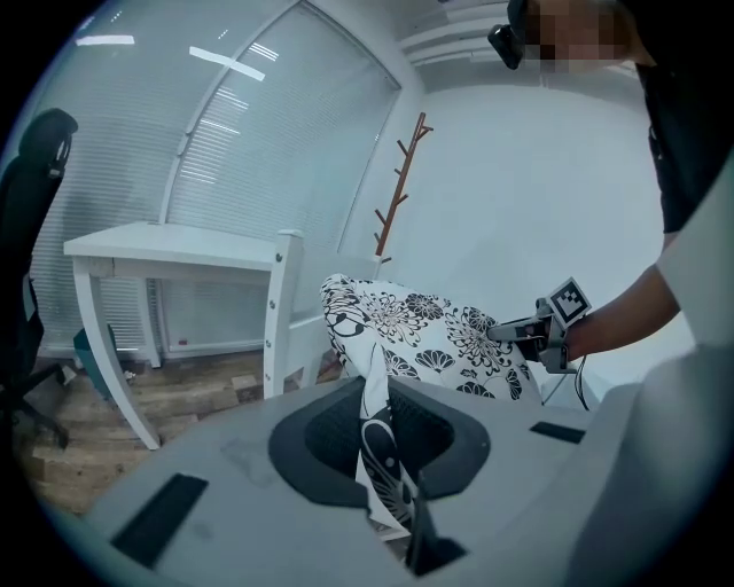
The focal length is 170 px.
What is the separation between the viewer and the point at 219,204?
643 millimetres

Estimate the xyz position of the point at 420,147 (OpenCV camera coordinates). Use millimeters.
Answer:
(421, -1188, 1128)

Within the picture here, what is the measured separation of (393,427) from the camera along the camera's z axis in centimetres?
8.7

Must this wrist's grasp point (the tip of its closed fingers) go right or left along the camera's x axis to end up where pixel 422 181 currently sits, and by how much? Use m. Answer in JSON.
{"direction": "right", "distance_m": 0.401}

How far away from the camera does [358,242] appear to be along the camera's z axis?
1246 mm

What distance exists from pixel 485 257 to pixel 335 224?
954mm

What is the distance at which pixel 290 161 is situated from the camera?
28.39 inches

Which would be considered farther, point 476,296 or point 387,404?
point 476,296

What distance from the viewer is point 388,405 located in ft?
0.302

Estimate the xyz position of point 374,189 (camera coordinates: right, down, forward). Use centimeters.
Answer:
(4.1, -70.4, 107.1)

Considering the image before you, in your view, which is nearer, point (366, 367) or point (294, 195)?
point (366, 367)

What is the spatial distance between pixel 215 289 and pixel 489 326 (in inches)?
43.54

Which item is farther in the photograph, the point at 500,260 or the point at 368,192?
the point at 368,192

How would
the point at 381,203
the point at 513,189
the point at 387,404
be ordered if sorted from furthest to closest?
the point at 381,203 → the point at 513,189 → the point at 387,404

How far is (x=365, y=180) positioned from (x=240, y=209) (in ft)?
2.483

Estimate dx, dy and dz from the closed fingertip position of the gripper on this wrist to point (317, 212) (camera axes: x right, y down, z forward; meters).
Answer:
(-0.315, -0.539, 0.853)

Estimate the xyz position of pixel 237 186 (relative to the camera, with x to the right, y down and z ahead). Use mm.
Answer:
(-638, -526, 649)

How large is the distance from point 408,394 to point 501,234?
3.735 ft

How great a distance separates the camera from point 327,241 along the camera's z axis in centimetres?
110.9

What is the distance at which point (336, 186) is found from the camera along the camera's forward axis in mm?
932

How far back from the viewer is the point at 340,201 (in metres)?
0.996

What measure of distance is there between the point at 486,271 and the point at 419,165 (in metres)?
0.961

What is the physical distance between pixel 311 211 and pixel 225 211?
470mm

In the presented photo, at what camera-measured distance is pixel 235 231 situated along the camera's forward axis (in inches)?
30.02

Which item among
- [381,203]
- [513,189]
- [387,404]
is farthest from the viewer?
[381,203]

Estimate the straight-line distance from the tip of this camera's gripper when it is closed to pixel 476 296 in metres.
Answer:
1.037
